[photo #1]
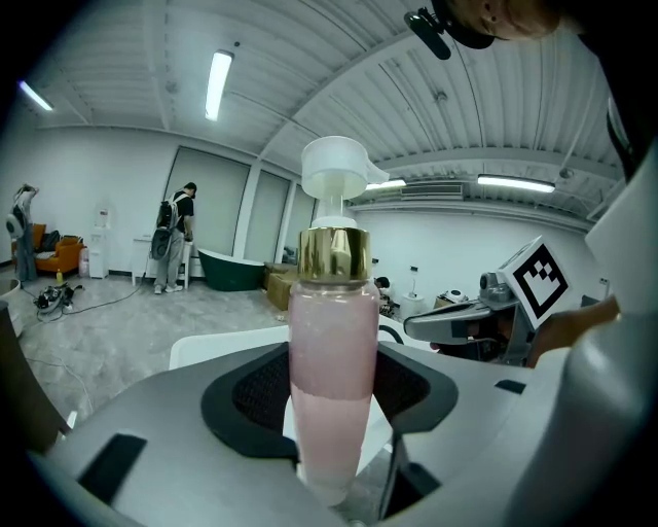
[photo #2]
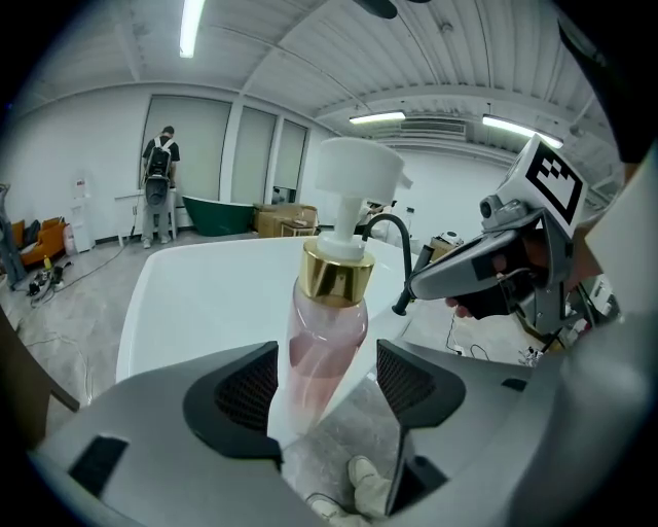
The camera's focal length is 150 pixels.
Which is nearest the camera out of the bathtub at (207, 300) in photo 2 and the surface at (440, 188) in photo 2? bathtub at (207, 300) in photo 2
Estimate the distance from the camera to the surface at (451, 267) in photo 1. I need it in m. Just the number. 2.83
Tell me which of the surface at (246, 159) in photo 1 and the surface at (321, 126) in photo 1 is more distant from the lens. surface at (246, 159) in photo 1
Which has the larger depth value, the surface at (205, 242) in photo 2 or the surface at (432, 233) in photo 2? surface at (432, 233) in photo 2
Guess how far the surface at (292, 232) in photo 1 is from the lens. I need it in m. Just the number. 3.84
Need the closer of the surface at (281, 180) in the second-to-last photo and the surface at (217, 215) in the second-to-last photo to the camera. surface at (217, 215) in the second-to-last photo
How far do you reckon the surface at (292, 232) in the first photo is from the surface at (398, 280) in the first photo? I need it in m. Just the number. 2.95
